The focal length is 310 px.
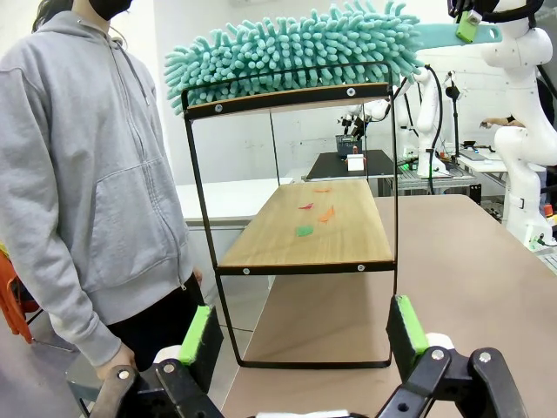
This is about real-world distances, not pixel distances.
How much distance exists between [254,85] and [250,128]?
322.9 cm

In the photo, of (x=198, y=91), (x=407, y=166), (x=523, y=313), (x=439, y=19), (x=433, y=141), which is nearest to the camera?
(x=198, y=91)

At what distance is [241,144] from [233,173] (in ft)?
1.422

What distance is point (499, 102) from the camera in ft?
9.240

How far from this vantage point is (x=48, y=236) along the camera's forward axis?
1.132 feet

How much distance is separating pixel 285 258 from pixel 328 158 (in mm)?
2215

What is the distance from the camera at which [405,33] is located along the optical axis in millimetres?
241

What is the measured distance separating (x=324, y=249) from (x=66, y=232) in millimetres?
389

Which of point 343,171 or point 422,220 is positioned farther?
point 343,171

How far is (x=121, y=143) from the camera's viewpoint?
0.475 m

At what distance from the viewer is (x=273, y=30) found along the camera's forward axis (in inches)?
10.09

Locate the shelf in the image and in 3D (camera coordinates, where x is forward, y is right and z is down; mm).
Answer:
[305, 231], at (425, 27, 8)

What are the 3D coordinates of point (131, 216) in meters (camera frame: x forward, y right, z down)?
(0.494, -0.262, -0.015)

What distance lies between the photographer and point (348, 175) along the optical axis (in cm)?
186.6

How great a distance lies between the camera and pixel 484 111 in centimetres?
288.2

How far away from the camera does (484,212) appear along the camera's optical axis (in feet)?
2.724

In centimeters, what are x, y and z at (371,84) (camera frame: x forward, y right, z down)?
(25.7, 7.8, -12.7)

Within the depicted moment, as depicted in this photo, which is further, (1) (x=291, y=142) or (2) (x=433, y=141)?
(1) (x=291, y=142)
